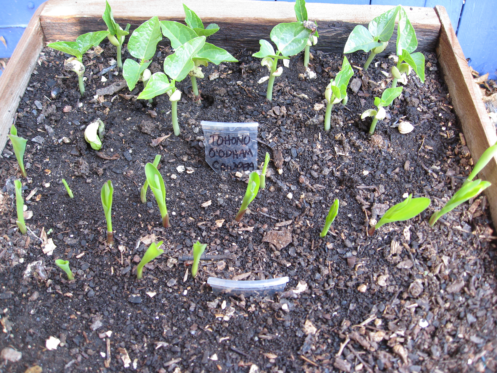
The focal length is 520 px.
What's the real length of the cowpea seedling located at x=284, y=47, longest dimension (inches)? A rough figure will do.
3
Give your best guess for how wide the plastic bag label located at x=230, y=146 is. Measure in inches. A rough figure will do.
2
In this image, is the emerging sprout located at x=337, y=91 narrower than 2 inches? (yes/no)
Yes
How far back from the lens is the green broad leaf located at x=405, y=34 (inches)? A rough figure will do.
21
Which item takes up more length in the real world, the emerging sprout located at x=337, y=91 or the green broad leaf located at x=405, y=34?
emerging sprout
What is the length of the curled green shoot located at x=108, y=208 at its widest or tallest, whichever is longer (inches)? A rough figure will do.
2
